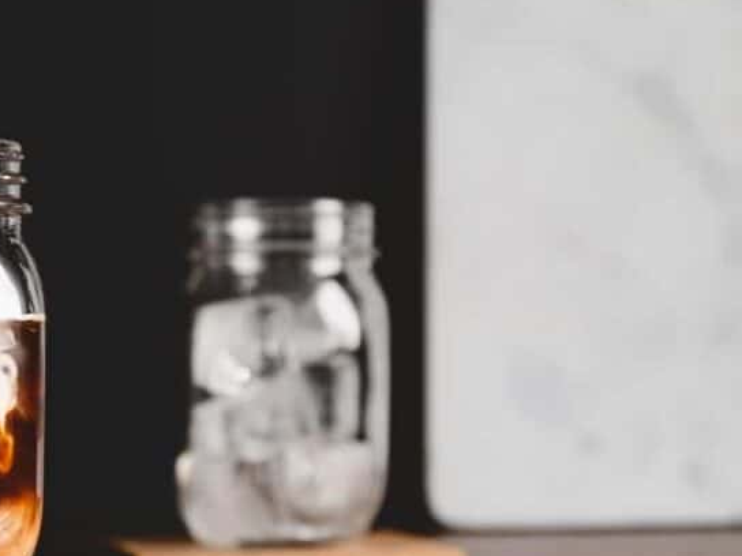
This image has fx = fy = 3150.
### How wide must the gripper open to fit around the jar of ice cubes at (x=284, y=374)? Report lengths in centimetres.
7.1 centimetres or so.

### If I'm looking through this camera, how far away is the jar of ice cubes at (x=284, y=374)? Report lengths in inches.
Close to 44.7 inches.

